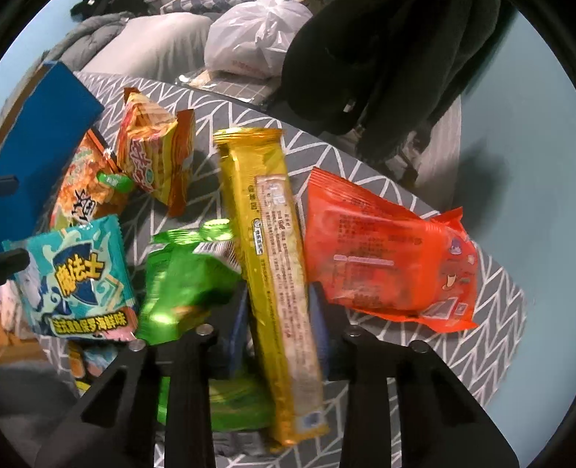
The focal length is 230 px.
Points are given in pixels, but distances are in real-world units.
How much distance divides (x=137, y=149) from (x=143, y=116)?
2.9 centimetres

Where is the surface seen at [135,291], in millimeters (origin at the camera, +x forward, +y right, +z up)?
(152, -126, -48)

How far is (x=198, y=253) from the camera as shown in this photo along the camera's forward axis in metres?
0.122

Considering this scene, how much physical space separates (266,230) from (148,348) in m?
0.076

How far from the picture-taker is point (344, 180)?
147 mm

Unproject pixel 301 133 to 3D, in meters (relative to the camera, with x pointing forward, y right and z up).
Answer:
(0.176, 0.012, 0.085)

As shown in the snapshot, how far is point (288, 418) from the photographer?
92mm

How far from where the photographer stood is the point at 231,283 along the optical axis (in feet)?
0.405

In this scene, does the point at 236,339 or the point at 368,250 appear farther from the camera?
the point at 368,250

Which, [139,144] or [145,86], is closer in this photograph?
[139,144]

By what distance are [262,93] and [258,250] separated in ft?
1.435

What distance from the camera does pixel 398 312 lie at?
12.9 centimetres

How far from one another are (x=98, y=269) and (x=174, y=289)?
0.238 feet

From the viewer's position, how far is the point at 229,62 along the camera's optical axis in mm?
366

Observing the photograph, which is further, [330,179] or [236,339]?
[330,179]

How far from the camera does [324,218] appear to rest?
0.139m

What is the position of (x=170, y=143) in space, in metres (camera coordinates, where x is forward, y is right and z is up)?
(0.117, -0.072, 0.056)

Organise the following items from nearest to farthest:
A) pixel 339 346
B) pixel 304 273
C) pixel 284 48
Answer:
pixel 339 346
pixel 304 273
pixel 284 48

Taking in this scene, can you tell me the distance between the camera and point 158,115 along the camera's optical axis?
13.0 centimetres

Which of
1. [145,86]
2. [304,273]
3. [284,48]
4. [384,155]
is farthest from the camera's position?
[384,155]

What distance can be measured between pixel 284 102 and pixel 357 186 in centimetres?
39.5

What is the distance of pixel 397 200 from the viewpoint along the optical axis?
0.164 meters

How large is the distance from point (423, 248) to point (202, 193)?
16.3cm
